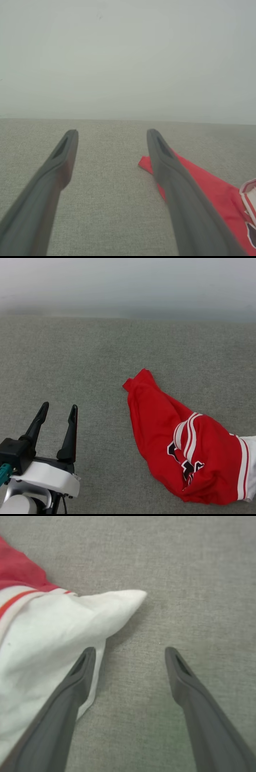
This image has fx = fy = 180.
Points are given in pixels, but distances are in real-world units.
<question>The spot at pixel column 200, row 80 to the spot at pixel column 47, row 151, how far?</question>
<answer>Roughly 22.8in</answer>
<question>Quick one: depth of the spot at pixel column 64, row 95?</question>
<answer>Roughly 23.6in</answer>
<question>Say whether the spot at pixel column 47, row 151 sits closer to the lens than the spot at pixel column 134, row 214 does.</question>
<answer>No</answer>
<question>Give an estimate of the distance between the spot at pixel column 51, row 124 and the spot at pixel column 64, row 95.</question>
<answer>Roughly 8.6in</answer>
